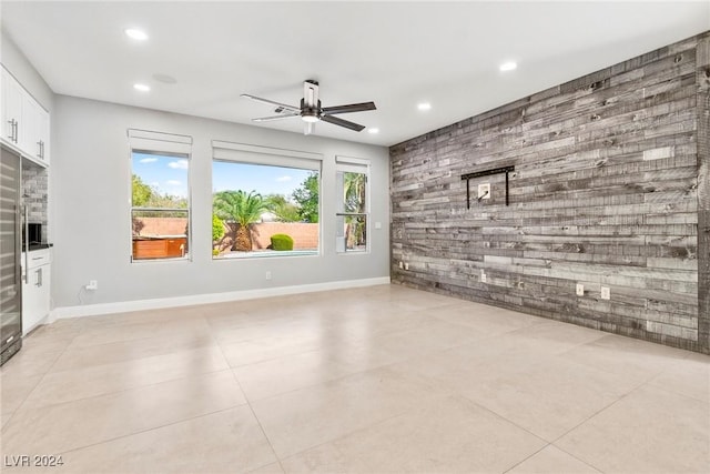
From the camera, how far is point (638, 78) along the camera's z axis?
3.37 meters

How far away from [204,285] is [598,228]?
522 cm

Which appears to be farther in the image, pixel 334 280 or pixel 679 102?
pixel 334 280

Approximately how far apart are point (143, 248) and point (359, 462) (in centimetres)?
453

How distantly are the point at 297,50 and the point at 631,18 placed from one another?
9.31 feet

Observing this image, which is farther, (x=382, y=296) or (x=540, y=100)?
(x=382, y=296)

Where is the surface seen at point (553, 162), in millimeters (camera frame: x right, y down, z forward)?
(2423, -909, 4109)

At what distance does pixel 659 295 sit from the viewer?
3.24 meters

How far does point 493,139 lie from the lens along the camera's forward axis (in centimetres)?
484

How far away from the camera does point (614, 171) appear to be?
11.6ft

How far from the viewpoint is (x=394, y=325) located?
3867 millimetres

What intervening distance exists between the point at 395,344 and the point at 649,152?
3.12 meters

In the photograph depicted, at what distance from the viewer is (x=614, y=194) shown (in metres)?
3.55

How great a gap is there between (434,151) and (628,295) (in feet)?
11.5

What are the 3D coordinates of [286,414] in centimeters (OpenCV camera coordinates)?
(-41, 106, 201)

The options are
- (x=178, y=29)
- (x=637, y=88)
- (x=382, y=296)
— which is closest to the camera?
(x=178, y=29)

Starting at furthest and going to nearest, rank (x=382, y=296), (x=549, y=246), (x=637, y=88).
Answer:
1. (x=382, y=296)
2. (x=549, y=246)
3. (x=637, y=88)

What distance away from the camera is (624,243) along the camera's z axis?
137 inches

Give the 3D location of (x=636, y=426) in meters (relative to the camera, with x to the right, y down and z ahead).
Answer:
(1.57, 1.06, 1.87)

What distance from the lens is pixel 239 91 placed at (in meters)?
4.12

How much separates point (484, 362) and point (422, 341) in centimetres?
67

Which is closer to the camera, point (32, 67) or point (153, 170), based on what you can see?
point (32, 67)

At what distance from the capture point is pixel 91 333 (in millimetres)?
3594
